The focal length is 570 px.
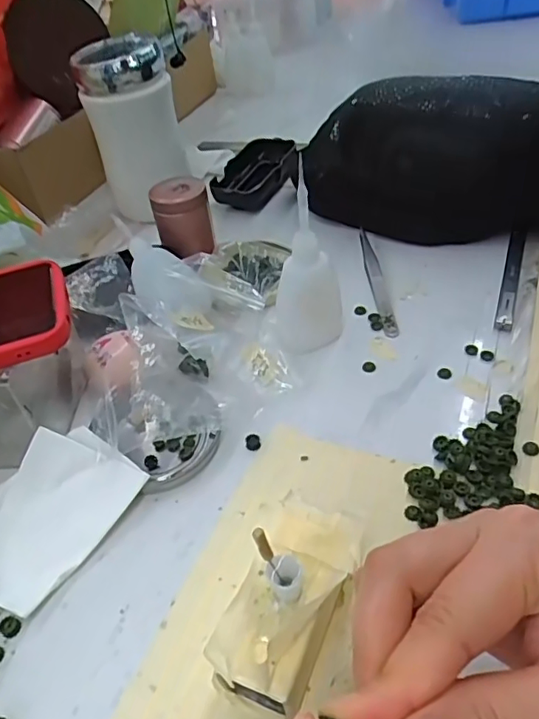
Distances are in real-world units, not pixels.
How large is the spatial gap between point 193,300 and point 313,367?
97 mm

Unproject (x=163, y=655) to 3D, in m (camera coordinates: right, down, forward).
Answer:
(-0.047, 0.131, 0.251)

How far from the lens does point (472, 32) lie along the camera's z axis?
3.012ft

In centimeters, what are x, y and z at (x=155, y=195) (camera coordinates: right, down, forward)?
(-8.8, -12.7, 43.6)

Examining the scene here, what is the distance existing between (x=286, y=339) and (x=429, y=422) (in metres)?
0.11

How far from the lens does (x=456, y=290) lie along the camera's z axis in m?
0.41

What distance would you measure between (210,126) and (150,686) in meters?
0.71

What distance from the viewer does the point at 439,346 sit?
0.37 meters

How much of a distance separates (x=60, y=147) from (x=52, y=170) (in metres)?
0.02

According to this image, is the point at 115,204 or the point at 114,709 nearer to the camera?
the point at 114,709

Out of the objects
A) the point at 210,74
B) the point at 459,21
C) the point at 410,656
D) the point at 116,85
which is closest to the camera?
the point at 410,656

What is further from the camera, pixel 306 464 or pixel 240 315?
pixel 240 315

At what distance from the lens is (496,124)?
400 millimetres

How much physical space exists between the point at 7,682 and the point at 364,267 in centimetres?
34.2

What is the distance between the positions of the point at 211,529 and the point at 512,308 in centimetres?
24.5

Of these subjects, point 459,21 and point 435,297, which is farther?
point 459,21

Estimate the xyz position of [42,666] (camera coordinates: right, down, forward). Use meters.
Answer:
(-0.101, 0.137, 0.252)

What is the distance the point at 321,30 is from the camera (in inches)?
36.56

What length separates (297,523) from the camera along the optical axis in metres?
0.25

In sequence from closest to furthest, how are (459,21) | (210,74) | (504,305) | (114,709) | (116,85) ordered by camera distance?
(114,709)
(504,305)
(116,85)
(210,74)
(459,21)

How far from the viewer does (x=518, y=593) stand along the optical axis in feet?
0.54

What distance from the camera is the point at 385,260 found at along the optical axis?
0.44 m

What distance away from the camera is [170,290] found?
399mm
